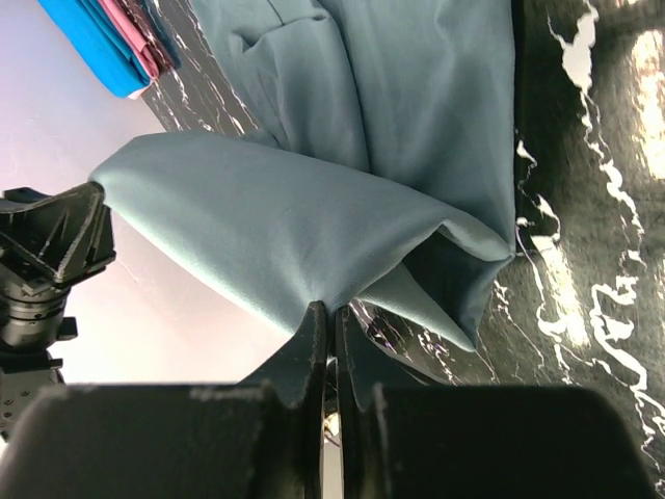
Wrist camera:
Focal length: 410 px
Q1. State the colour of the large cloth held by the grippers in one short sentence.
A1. The cloth is greyish blue.

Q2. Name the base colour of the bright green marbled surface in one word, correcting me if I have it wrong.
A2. Black

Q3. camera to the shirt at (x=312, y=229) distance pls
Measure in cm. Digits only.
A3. 17.9

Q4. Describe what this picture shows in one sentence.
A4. Two black robot grippers are handling a piece of fabric on a shiny marbled surface, with a small stack of folded cloth in the top left corner.

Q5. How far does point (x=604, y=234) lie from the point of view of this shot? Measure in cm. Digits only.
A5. 19.6

